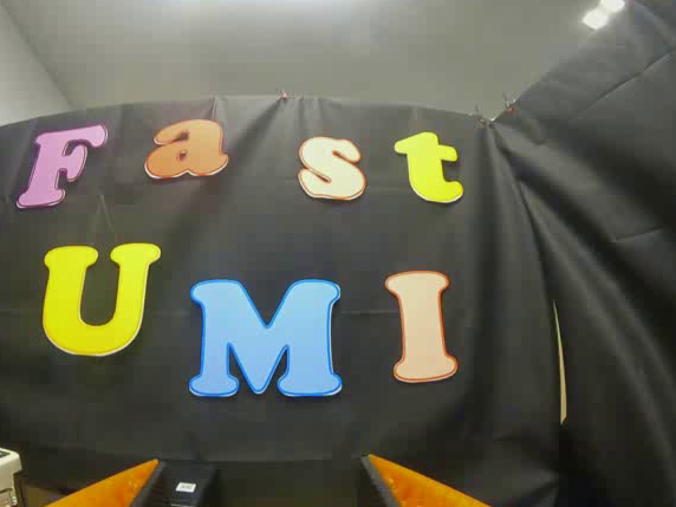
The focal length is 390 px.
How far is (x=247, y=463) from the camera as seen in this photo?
665 mm

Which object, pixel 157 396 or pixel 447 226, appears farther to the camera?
pixel 447 226

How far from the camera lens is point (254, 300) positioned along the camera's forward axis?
0.814 metres

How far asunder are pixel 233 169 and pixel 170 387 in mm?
650

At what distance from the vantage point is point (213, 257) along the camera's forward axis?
84.4 cm

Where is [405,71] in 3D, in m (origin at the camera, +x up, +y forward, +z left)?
(1.406, 2.289, -0.519)

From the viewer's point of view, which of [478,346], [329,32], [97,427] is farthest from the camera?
[329,32]

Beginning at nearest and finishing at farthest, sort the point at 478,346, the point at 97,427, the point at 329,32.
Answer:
the point at 97,427 → the point at 478,346 → the point at 329,32

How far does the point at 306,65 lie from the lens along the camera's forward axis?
229.9 centimetres

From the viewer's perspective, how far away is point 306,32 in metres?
2.019

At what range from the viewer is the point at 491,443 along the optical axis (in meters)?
0.780

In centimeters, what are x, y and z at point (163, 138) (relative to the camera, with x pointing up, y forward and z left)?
(40.8, 100.2, 49.5)

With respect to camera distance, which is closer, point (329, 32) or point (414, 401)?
point (414, 401)

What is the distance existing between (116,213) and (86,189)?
0.495 feet

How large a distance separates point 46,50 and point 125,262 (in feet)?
8.259

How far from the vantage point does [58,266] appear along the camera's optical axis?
29.78 inches

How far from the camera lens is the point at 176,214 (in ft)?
2.892

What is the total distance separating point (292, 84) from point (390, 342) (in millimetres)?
2309

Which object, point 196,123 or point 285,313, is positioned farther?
point 196,123

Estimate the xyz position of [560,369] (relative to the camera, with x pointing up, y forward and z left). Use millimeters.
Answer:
(-315, 857, -623)

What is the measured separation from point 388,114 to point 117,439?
4.376ft

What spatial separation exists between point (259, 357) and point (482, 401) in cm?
56.3

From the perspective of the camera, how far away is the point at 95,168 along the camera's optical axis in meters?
0.915
